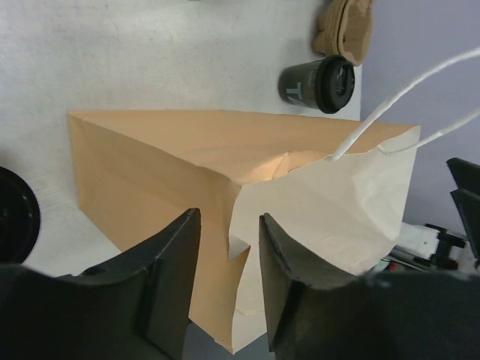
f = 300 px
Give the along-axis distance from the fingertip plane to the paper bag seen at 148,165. around 1.7 inches
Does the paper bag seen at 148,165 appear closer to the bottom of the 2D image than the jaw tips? no
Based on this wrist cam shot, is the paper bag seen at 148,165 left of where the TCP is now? yes
